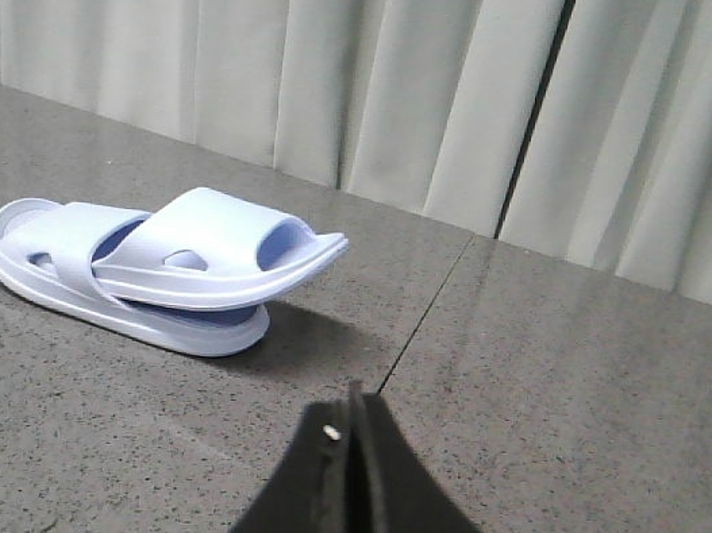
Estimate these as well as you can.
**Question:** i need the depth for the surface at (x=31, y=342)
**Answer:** The surface at (x=31, y=342) sits 43.3 centimetres from the camera.

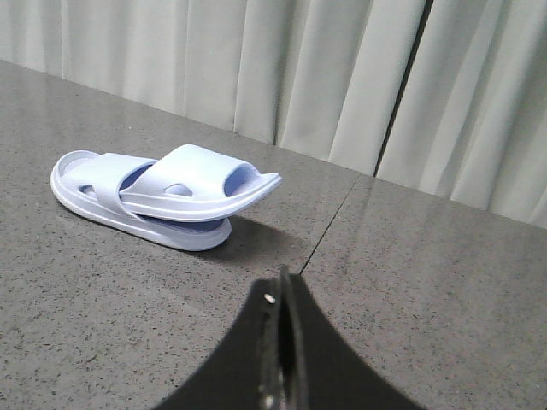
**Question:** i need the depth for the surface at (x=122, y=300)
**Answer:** The surface at (x=122, y=300) sits 37.6 centimetres from the camera.

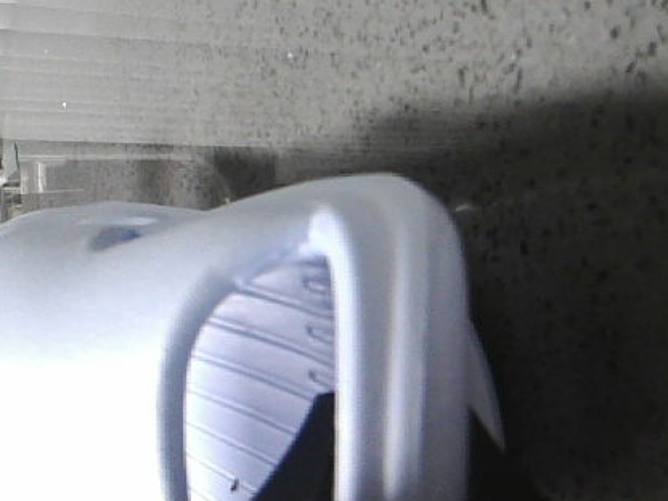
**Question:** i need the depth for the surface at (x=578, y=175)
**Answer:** The surface at (x=578, y=175) sits 13.6 centimetres from the camera.

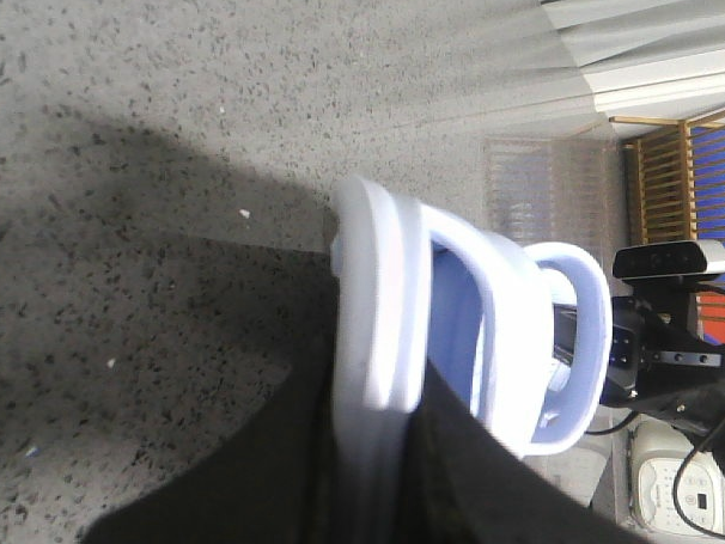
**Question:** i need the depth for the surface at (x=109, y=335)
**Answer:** The surface at (x=109, y=335) sits 16.3 centimetres from the camera.

